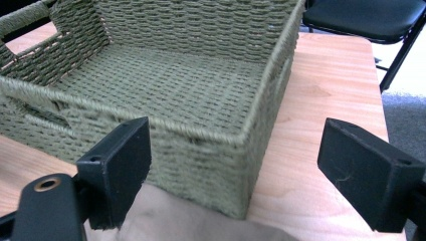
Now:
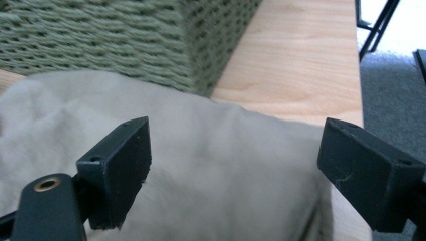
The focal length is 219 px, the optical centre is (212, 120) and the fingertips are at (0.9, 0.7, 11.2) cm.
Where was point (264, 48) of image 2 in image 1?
[296, 142]
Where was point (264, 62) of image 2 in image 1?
[298, 161]
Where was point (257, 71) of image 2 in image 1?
[292, 173]
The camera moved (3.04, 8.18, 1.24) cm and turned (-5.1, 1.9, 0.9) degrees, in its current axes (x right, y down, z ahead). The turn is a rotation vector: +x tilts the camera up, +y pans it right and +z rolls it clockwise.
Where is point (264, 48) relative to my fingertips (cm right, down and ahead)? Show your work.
Match in image 1: (296, 142)
Lens distortion: small
Without the rotation = (296, 142) rotated by (5.1, -1.9, -0.9) degrees = (288, 121)
Shift in y = 121 − 48 = 73 px
Pixels from centre = 121 − 120 = 1 px
Depth = (focal length × move down − pixels from centre × move ahead) ÷ shift = (219 × 8.18 − 1 × 1.24) ÷ 73 = (1791.42 − 1.24) ÷ 73 = 1790.18 ÷ 73 = 24.5 cm
Right of the camera = (x − centre x) × depth ÷ focal length = (264 − 212) × 24.5 ÷ 219 = 5.8 cm
Down from the camera = (y − centre y) × depth ÷ focal length = (48 − 120) × 24.5 ÷ 219 = -8.1 cm
Offset = (right, down, depth) − fingertips = (5.8, -8.1, 24.5) − (0.9, 0.7, 11.2) = (4.9, -8.8, 13.3) cm
Would closing now pinch that exact spot? no
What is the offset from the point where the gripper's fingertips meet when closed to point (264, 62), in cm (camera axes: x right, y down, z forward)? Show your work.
Match in image 1: (298, 161)
Lens distortion: small
Without the rotation = (298, 161) rotated by (5.1, -1.9, -0.9) degrees = (289, 139)
Shift in y = 139 − 62 = 77 px
Pixels from centre = 139 − 120 = 19 px
Depth = (focal length × move down − pixels from centre × move ahead) ÷ shift = (219 × 8.18 − 19 × 1.24) ÷ 77 = (1791.42 − 23.56) ÷ 77 = 1767.86 ÷ 77 = 23.0 cm
Right of the camera = (x − centre x) × depth ÷ focal length = (264 − 212) × 23.0 ÷ 219 = 5.5 cm
Down from the camera = (y − centre y) × depth ÷ focal length = (62 − 120) × 23.0 ÷ 219 = -6.1 cm
Offset = (right, down, depth) − fingertips = (5.5, -6.1, 23.0) − (0.9, 0.7, 11.2) = (4.6, -6.8, 11.8) cm
Would closing now pinch that exact spot? no
